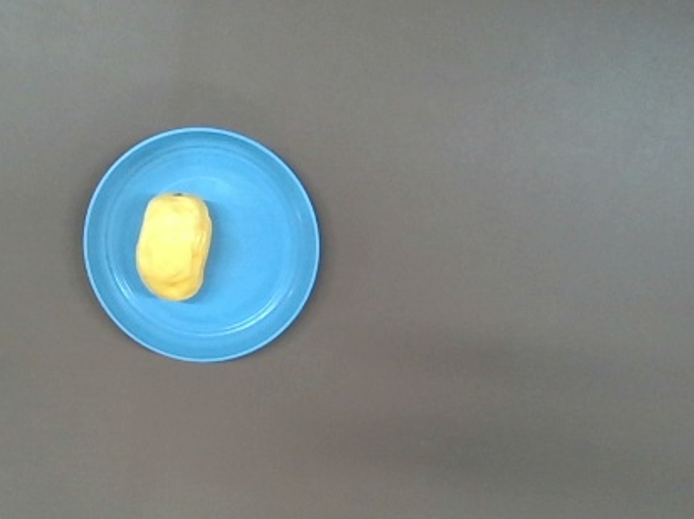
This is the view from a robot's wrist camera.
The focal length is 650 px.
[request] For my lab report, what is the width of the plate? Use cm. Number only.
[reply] 19.9
